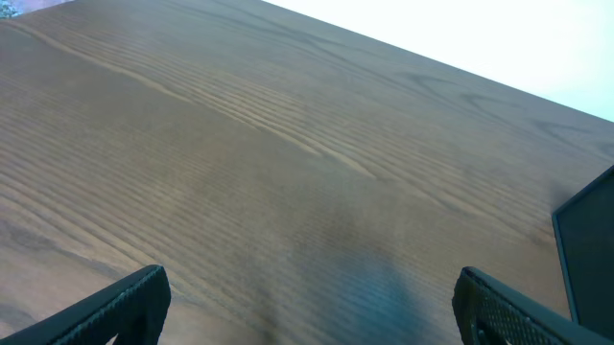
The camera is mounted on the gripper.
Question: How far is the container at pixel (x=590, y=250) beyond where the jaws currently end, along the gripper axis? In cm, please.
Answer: roughly 13.5 cm

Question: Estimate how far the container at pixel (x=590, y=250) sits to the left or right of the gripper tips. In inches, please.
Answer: right by 9.4 in

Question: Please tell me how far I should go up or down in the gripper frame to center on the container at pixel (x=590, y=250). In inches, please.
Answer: down by 4.0 in

